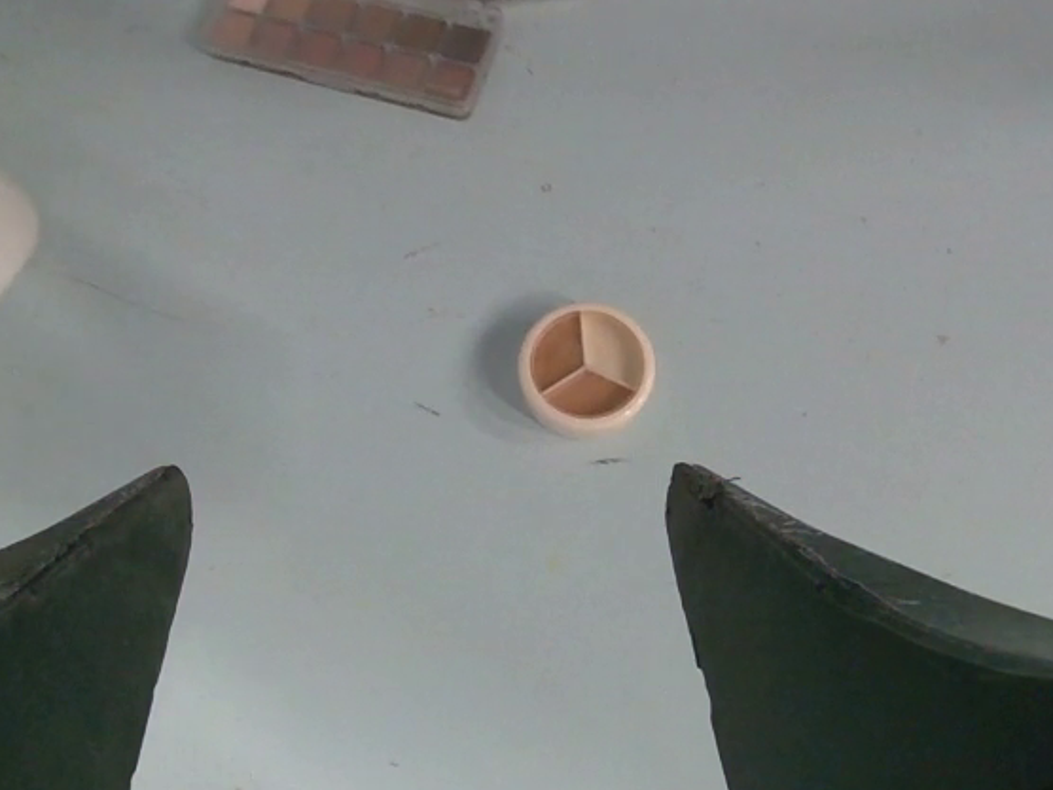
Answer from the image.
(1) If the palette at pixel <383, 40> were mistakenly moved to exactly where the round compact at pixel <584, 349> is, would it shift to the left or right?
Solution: Right.
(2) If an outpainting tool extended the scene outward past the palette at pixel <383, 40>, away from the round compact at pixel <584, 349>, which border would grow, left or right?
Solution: Left.
